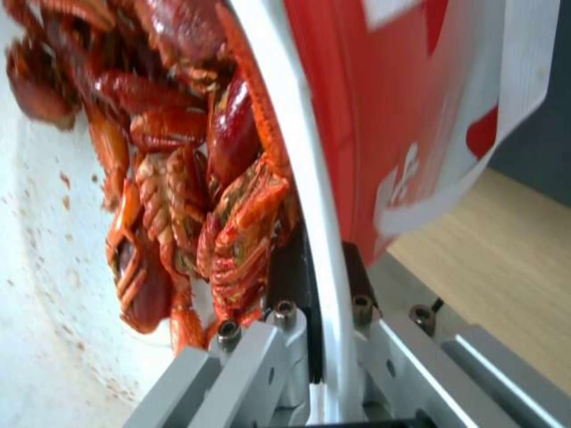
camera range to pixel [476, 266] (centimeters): 53
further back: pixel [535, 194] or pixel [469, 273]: pixel [469, 273]
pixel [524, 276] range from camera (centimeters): 45
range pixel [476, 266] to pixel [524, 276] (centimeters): 8
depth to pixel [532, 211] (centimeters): 40
